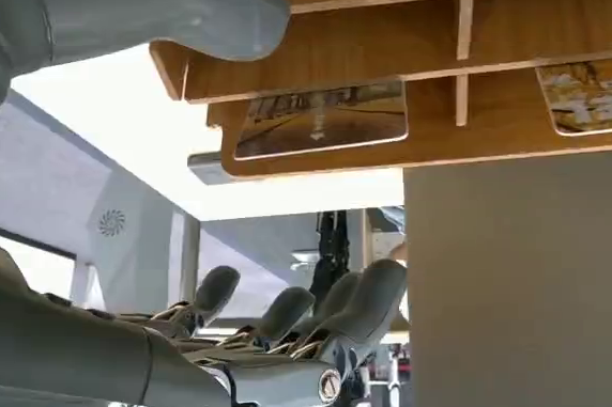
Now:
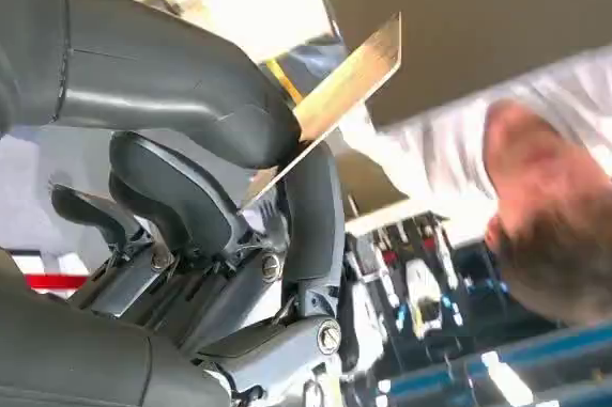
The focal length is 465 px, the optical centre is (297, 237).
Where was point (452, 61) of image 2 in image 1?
[516, 371]
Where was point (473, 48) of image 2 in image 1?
[543, 365]
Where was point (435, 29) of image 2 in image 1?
[508, 324]
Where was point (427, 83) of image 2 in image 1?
[483, 387]
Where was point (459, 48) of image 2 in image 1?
[527, 358]
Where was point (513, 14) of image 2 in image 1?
[595, 342]
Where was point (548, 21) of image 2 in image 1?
out of view
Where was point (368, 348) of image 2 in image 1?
out of view
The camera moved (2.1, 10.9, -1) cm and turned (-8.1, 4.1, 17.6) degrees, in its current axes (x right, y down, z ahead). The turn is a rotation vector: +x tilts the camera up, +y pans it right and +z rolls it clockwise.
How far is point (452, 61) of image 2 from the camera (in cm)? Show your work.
Match in image 1: (516, 371)
Lens distortion: small
Without the rotation = (516, 371) rotated by (8.1, -4.1, -17.6) degrees = (492, 237)
Shift in y = 237 − 61 = 176 px
Pixels from centre = 237 − 237 = 0 px
Depth = (focal length × move down − pixels from centre × move ahead) ÷ shift = (465 × 10.9 − 0 × (-1)) ÷ 176 = (5068.5 − 0) ÷ 176 = 5068.5 ÷ 176 = 28.8 cm
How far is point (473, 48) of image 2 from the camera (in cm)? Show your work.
Match in image 1: (543, 365)
Lens distortion: small
Without the rotation = (543, 365) rotated by (8.1, -4.1, -17.6) degrees = (514, 224)
Shift in y = 224 − 48 = 176 px
Pixels from centre = 224 − 237 = -13 px
Depth = (focal length × move down − pixels from centre × move ahead) ÷ shift = (465 × 10.9 − (-13) × (-1)) ÷ 176 = (5068.5 − 13) ÷ 176 = 5055.5 ÷ 176 = 28.7 cm
